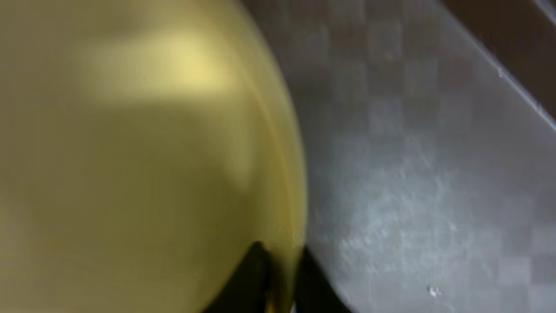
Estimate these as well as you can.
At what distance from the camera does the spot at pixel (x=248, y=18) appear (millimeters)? 91 mm
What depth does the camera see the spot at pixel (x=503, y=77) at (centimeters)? 9.6 cm
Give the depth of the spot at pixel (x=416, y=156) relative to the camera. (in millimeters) 99 mm
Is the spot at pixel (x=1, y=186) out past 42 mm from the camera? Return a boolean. True
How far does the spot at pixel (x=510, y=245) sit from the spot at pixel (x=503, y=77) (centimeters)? 6.2 cm
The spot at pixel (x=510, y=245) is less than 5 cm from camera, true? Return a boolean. False
